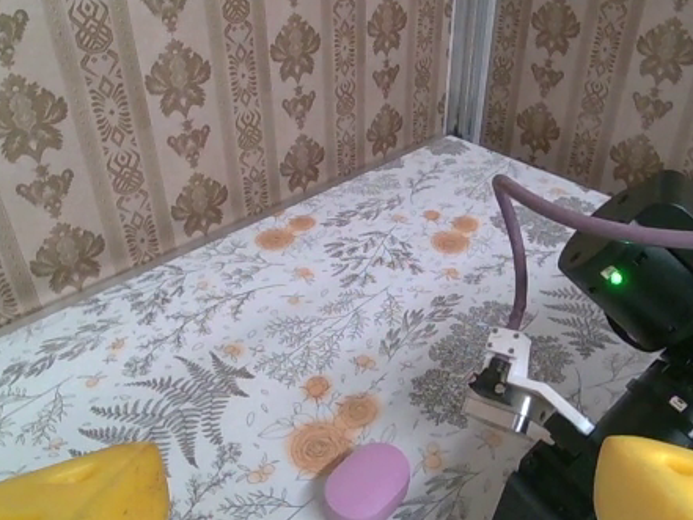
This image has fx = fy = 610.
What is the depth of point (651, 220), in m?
0.269
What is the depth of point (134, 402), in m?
0.455
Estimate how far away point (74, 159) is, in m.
0.539
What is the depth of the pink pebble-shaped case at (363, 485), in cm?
36.9
